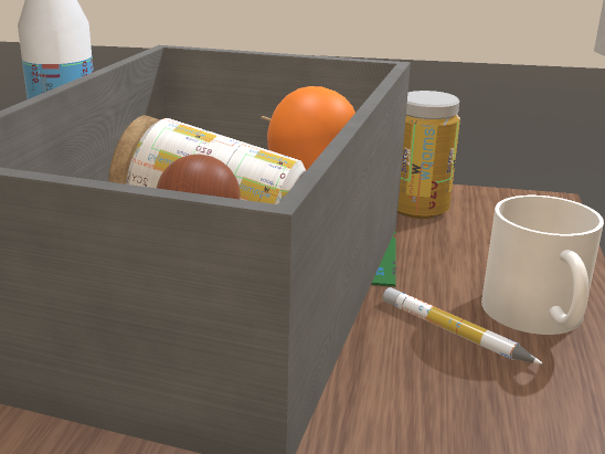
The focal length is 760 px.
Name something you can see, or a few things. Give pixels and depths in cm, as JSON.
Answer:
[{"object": "mug", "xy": [541, 263], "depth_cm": 59.0}, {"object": "marker", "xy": [458, 326], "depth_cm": 60.1}]

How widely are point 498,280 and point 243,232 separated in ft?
0.96

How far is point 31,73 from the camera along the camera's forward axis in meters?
0.80

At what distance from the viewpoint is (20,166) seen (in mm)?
563

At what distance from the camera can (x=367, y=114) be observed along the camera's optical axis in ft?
1.82

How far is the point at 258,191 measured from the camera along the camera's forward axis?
52.7 cm

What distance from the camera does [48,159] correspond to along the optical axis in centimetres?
59.7

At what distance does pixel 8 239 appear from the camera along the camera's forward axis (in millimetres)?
444

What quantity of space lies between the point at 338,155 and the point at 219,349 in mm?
140

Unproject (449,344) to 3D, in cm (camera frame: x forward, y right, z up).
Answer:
(59.6, 11.4, -9.1)

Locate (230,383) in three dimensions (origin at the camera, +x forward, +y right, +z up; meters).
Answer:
(0.438, -0.042, -0.091)

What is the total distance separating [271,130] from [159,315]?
238 mm

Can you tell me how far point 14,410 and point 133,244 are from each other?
17.4 cm

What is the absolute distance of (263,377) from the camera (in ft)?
1.41

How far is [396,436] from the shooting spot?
0.49m
